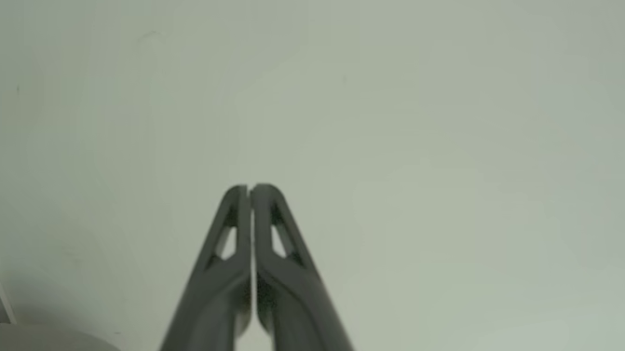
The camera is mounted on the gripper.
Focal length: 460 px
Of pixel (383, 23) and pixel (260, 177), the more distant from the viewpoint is pixel (260, 177).
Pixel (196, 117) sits 23.1 inches from the camera.
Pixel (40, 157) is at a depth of 23.3 inches.
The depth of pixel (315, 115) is 23.8 inches.
